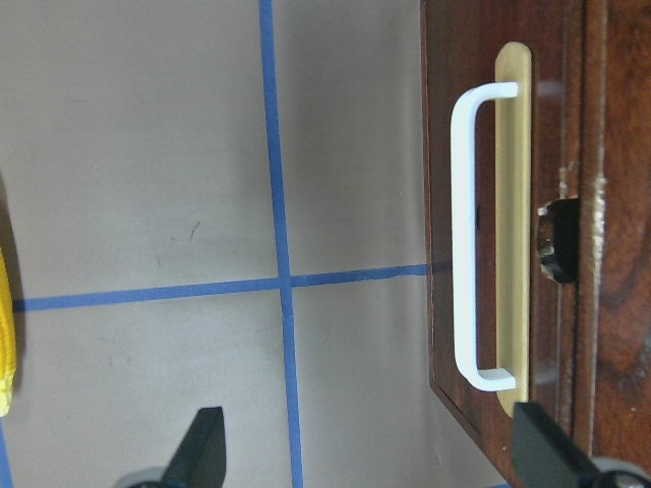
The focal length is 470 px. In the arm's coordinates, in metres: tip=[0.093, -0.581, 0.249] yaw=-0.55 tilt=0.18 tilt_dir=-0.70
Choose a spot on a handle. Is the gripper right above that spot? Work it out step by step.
Handle: at (470, 239)
Where the gripper would land: (293, 274)
Error right in the picture ≈ 0.084 m
Error up in the picture ≈ 0.045 m
Picture right, in the arm's axes = (cos(yaw), sin(yaw)) = (cos(-0.55), sin(-0.55)) = (0.853, -0.523)
Picture up, in the arm's axes = (-sin(yaw), cos(yaw)) = (0.523, 0.853)
Move = error right * picture right + error up * picture up = 0.084 * (0.853, -0.523) + 0.045 * (0.523, 0.853) = (0.095, -0.006) m
Target = tip + move = (0.093, -0.581) + (0.095, -0.006) = (0.188, -0.587) m
Length of the move = sqrt(0.095^2 + (-0.006)^2) = 0.095 m
Lined up (within 0.02 m)? 0.095 >= 0.02, so no
